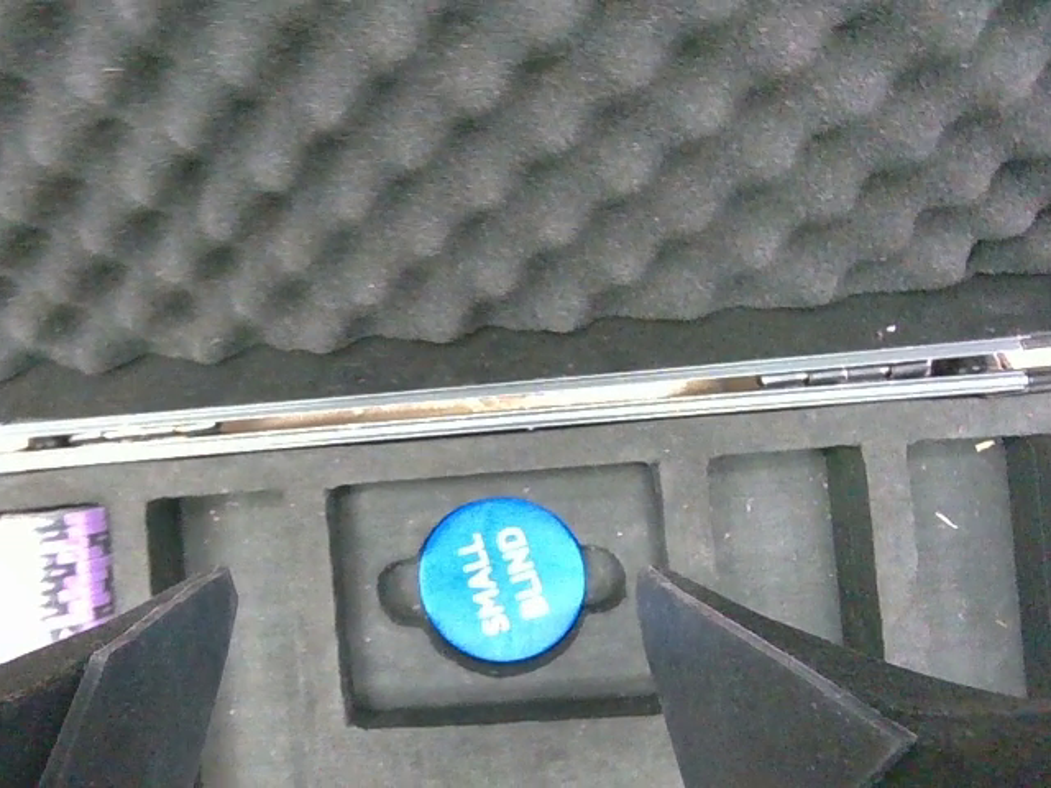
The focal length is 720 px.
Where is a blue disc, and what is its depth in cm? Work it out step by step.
Location: (503, 578)
Opposite edges: (419, 580), (585, 580)
Span in the image = 585 - 419 = 166 px
Actual span ≈ 4.8 cm
Distance = focal length · actual span / span in the image = 720 · 4.8 / 166 = 20.8 cm
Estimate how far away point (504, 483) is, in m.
0.20
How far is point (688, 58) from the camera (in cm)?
15.1
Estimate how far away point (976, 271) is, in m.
0.19
